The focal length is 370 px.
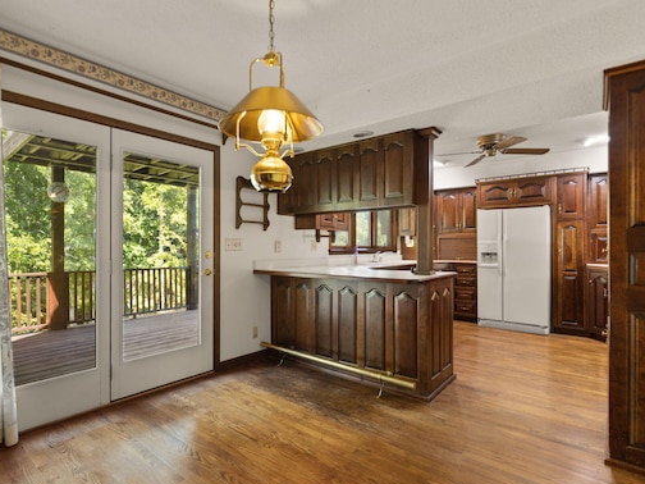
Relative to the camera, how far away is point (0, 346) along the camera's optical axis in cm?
203

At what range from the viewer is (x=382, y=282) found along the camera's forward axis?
3.22 metres

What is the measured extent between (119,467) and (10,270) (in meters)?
1.43

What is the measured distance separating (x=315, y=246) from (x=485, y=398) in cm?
253

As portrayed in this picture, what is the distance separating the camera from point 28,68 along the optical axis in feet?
7.43

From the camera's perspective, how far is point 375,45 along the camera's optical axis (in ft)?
8.23

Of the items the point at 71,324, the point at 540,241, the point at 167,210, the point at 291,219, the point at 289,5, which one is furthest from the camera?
the point at 540,241

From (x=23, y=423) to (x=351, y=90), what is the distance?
11.3ft

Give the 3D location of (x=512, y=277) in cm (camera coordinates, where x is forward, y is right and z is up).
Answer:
(540, 267, -51)

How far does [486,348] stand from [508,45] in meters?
3.27

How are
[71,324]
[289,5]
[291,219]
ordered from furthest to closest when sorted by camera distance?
[291,219] > [71,324] > [289,5]

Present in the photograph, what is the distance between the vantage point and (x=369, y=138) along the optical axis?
357 cm

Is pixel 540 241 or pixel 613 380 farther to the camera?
pixel 540 241

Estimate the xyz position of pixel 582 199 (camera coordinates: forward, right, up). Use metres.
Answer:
(5.09, 3.39, 0.55)

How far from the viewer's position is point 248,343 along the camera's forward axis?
3835 mm

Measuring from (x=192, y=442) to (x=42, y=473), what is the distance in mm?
789

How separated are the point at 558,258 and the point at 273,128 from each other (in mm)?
5069

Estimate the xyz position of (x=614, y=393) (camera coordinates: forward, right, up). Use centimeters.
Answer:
(216, 163, -85)

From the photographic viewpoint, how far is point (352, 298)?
3430 millimetres

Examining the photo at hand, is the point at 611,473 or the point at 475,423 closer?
the point at 611,473

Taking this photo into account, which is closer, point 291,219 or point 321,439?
point 321,439

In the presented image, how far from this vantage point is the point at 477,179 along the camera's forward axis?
5.81 metres

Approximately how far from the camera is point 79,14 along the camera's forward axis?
2074 mm
